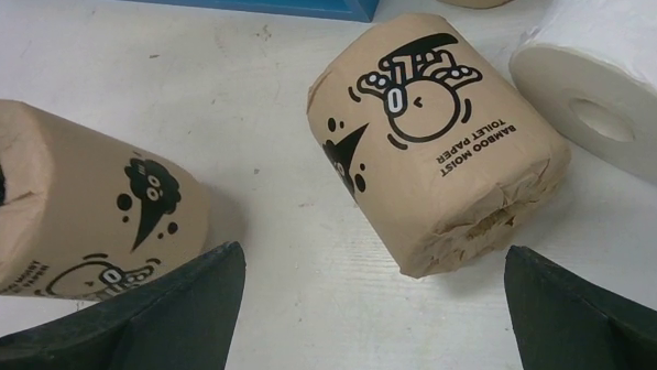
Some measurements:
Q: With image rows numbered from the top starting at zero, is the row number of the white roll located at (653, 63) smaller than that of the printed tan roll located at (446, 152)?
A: yes
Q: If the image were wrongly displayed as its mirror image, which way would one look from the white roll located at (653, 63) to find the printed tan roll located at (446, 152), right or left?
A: right
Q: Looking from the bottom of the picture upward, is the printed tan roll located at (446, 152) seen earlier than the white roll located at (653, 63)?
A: yes
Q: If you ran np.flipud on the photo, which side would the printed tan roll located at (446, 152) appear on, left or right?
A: right
